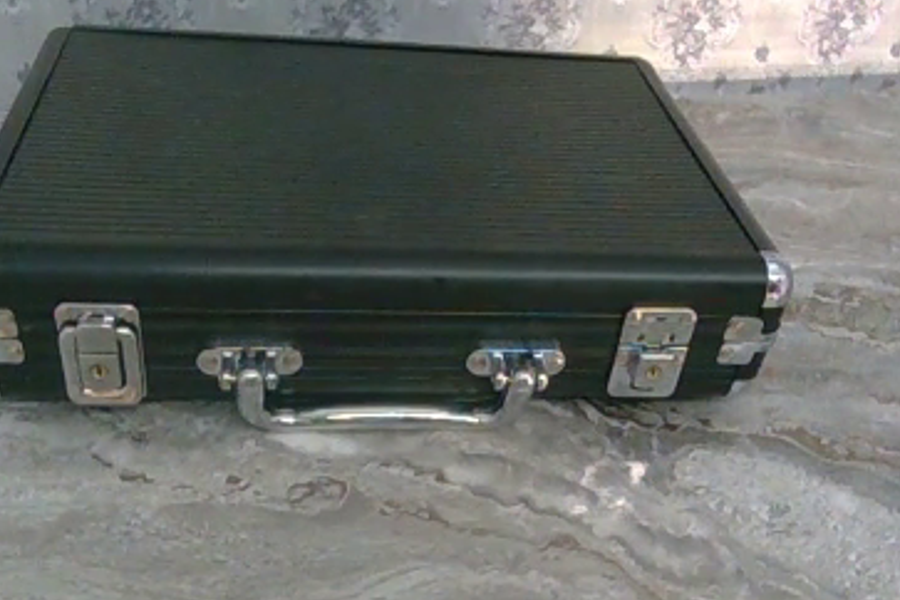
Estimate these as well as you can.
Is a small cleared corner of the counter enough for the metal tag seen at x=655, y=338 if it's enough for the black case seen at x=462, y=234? yes
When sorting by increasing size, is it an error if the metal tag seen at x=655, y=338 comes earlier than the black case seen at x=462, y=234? no
